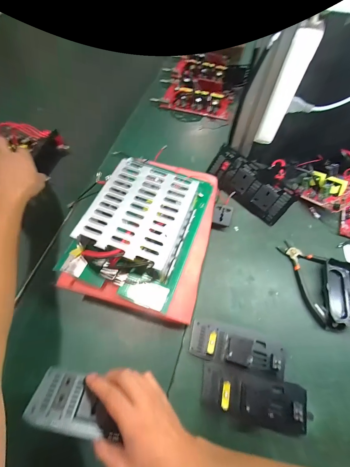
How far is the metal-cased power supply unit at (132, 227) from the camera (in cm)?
35.6
